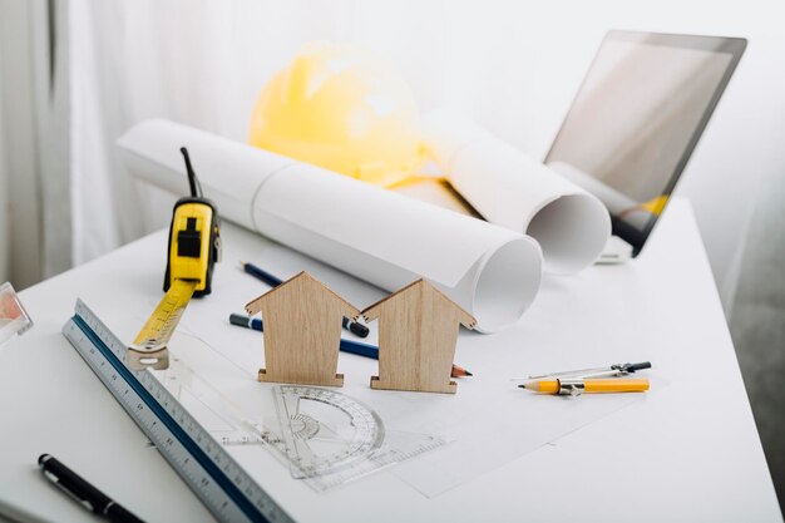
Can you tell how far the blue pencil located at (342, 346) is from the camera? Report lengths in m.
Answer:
It's about 0.960m away.
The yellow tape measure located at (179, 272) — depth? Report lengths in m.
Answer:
Approximately 1.034m.
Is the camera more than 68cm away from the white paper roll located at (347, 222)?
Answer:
Yep
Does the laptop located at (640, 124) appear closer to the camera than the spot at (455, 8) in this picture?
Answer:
Yep
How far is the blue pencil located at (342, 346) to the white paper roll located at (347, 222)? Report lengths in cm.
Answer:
Around 14.5cm.
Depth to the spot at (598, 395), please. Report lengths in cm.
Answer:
About 91.3cm from the camera.
